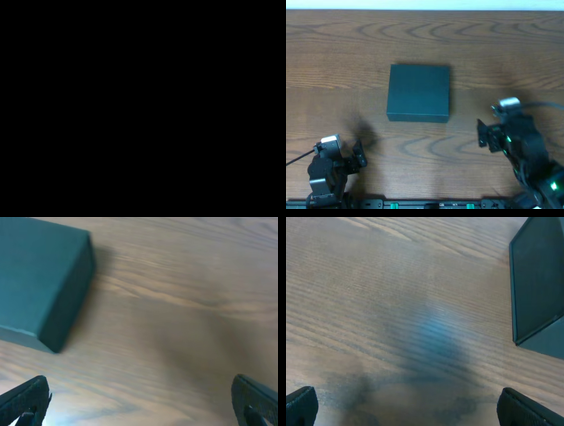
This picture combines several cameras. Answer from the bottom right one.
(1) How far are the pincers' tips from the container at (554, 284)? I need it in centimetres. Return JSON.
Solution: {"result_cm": 18.1}
